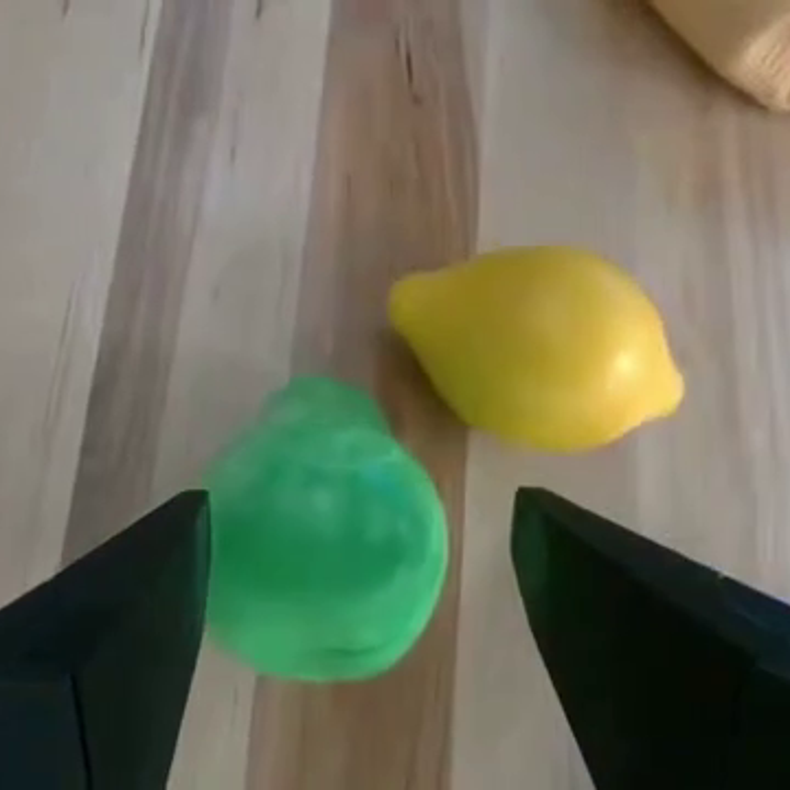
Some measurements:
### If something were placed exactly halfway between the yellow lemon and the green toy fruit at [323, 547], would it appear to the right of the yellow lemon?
no

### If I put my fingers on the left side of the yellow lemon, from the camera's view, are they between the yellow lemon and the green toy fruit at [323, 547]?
yes

